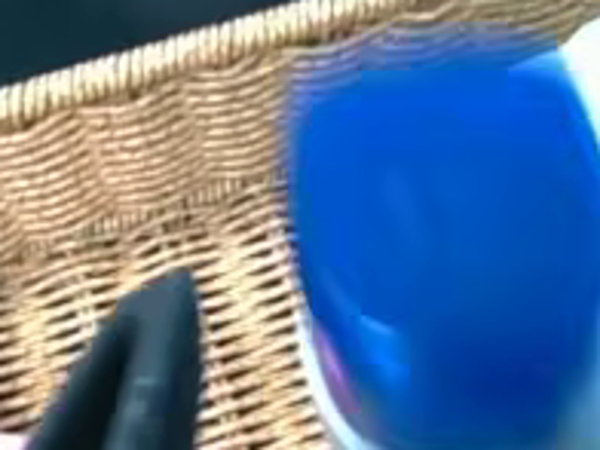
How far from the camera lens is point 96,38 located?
0.335m

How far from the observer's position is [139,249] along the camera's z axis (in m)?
0.290

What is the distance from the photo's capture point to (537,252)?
0.099m

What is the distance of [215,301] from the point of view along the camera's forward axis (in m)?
0.284

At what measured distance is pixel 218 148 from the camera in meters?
0.274

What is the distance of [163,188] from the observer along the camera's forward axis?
0.281 metres

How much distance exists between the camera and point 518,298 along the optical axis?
0.323 feet

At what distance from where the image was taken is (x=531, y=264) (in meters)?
0.099

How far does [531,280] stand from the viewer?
0.324 ft
